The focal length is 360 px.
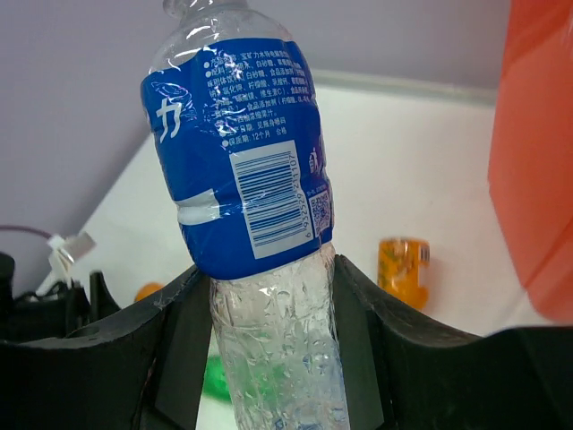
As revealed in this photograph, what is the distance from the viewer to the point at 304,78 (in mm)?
115

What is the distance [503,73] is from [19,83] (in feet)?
2.458

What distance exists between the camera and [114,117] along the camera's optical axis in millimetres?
775

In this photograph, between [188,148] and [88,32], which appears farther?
[88,32]

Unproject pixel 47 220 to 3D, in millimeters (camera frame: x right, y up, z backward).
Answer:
(-499, -7, -725)

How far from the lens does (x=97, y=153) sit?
768 millimetres

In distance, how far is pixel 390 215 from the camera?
0.532 meters

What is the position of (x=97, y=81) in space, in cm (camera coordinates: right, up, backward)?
(-39.4, 28.2, -72.3)

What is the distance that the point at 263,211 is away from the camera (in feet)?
0.357

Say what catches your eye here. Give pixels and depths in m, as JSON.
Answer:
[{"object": "blue-label bottle", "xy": [243, 179], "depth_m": 0.106}, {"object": "bin", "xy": [537, 161], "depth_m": 0.310}]

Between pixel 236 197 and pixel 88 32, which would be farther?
pixel 88 32

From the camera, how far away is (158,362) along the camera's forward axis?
0.271 feet

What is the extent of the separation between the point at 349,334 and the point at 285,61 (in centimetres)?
8.6

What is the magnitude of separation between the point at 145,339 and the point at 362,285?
0.061 meters

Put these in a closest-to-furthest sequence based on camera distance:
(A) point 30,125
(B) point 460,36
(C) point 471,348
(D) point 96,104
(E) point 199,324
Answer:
(C) point 471,348 < (E) point 199,324 < (B) point 460,36 < (A) point 30,125 < (D) point 96,104

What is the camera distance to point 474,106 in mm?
573

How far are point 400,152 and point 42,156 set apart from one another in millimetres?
672

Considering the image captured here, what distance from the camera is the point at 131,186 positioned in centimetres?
76.3
